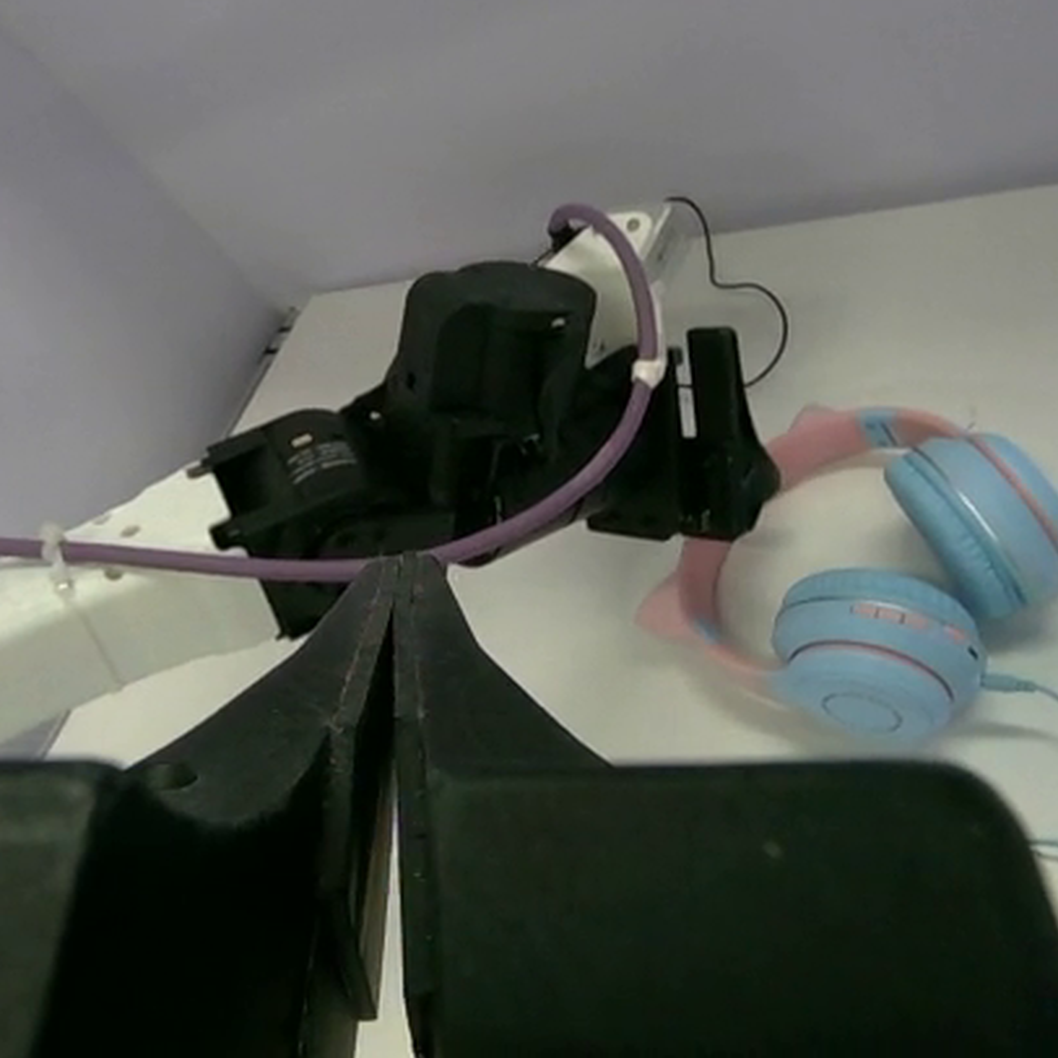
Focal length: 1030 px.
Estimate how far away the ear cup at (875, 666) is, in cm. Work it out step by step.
Physical size: about 7.3 cm
Edges: (866, 735), (889, 573)
Size in pixels = sqrt((889 - 866)^2 + (735 - 573)^2) = 164 px
Distance = focal length * physical size / size in pixels = 1030 * 7.3 / 164 = 45.8 cm
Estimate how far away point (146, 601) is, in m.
0.372
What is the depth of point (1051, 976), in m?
0.030
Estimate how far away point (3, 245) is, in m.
0.884
